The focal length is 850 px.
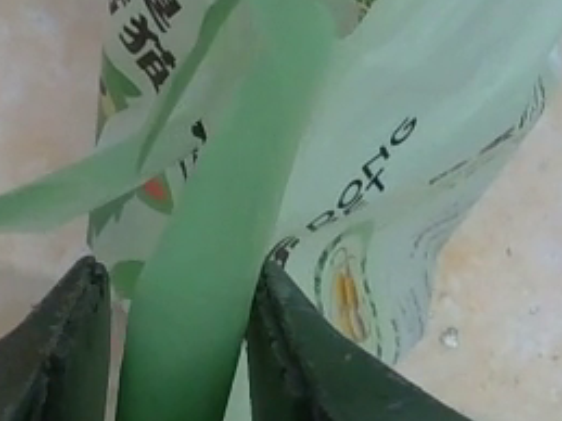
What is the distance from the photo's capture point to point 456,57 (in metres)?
0.183

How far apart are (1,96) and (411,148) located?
30.1 cm

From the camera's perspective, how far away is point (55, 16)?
0.436 metres

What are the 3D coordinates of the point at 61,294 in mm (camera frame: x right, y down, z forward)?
(-33, 13, 125)

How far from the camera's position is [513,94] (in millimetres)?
212

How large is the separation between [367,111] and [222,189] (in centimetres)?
5.1

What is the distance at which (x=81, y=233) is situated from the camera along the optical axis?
1.409ft

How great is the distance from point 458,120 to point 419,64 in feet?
0.113

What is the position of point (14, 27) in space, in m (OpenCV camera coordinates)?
(-0.143, -0.099, 0.438)

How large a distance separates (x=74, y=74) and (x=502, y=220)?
22.4cm

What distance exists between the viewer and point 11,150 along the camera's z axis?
0.437 meters

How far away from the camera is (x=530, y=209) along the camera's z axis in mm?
406

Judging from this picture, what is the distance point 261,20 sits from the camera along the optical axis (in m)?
0.150

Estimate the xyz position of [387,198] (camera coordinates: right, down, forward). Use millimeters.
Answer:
(26, -3, 217)

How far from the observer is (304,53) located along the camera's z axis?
14.5 cm

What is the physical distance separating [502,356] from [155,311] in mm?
306

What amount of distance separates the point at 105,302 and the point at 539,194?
0.311 metres

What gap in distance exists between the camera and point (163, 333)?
0.128 m
